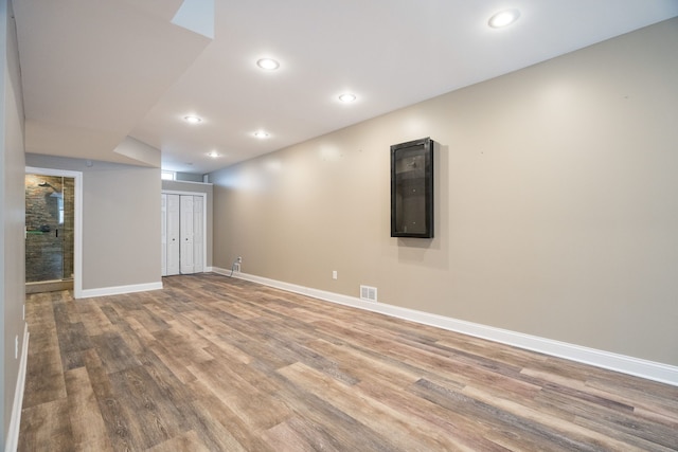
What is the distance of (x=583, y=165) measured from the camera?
272 centimetres

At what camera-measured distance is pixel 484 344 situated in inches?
123

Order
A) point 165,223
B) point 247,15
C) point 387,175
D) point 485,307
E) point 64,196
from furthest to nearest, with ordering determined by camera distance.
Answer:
point 165,223, point 64,196, point 387,175, point 485,307, point 247,15

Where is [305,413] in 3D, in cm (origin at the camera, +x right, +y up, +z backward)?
(-21, -119, -199)

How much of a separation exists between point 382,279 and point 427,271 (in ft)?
2.34

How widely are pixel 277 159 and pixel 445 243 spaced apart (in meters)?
3.83

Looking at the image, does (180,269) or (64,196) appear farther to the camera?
(180,269)

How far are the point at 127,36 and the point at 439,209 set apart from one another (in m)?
3.15

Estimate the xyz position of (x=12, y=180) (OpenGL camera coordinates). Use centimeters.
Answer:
(-180, 25, -173)

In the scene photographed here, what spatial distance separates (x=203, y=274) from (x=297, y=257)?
3.47 meters

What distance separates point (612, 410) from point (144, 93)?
425cm

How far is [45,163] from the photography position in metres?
5.06

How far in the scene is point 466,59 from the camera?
288 cm

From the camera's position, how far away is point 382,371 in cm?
256

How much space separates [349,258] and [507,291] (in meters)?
2.21

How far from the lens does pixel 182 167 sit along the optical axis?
7.85m

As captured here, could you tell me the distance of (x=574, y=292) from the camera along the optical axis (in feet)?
9.07

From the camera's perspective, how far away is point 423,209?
3691 millimetres

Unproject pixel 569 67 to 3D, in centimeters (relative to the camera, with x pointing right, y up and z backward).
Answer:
(205, 141, -279)

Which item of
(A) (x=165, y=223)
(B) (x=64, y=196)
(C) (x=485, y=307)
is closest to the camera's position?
(C) (x=485, y=307)

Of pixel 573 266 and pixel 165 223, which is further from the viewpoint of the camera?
pixel 165 223

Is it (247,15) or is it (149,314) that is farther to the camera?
(149,314)

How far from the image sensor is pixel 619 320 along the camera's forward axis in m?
2.56
